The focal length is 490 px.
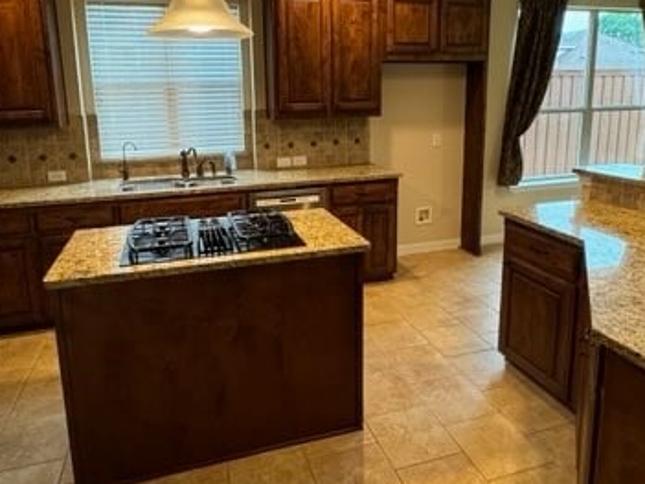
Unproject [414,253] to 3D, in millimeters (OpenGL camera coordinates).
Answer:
(900, -72, -4927)

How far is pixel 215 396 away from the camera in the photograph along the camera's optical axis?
7.29 feet

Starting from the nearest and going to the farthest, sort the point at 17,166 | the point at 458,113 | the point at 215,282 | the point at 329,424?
the point at 215,282 < the point at 329,424 < the point at 17,166 < the point at 458,113

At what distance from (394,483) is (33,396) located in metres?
1.96

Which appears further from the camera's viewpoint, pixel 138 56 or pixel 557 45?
pixel 557 45

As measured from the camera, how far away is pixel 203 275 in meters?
2.05

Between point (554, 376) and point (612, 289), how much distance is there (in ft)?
3.51

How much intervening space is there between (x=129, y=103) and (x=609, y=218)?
342 cm

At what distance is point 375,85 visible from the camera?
156 inches

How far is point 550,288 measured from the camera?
2.52 meters

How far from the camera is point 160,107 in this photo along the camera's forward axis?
3891 millimetres

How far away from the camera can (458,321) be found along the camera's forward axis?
11.7ft

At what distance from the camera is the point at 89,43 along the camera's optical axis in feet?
11.8

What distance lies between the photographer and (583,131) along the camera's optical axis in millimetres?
5315

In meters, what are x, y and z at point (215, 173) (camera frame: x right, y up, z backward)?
(-0.89, 0.59, -4.01)

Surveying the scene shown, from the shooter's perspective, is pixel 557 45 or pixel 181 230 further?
pixel 557 45

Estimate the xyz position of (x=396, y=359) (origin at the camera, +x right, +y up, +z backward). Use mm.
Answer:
(439, -683, -3106)

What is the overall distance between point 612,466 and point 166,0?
3922 mm

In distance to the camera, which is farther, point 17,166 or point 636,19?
point 636,19

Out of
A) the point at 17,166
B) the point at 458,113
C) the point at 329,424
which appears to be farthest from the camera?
the point at 458,113

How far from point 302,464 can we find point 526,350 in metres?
1.36

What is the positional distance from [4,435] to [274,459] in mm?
1336

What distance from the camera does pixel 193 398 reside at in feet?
7.18
